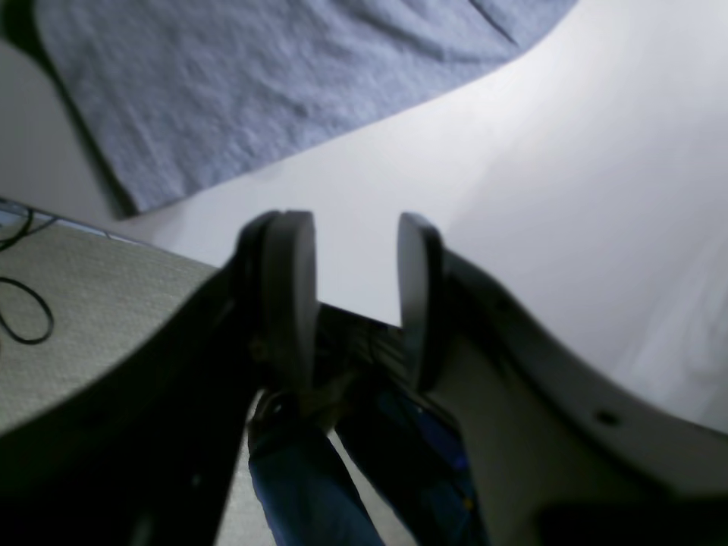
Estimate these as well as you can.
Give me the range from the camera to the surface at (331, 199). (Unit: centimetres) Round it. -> 24 cm
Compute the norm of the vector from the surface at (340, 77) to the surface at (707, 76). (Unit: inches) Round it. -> 14 in
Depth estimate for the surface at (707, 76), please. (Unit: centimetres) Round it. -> 38 cm
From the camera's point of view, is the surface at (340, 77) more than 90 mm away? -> yes
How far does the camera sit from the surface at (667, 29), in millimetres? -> 340 mm
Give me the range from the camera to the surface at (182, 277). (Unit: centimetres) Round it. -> 95 cm
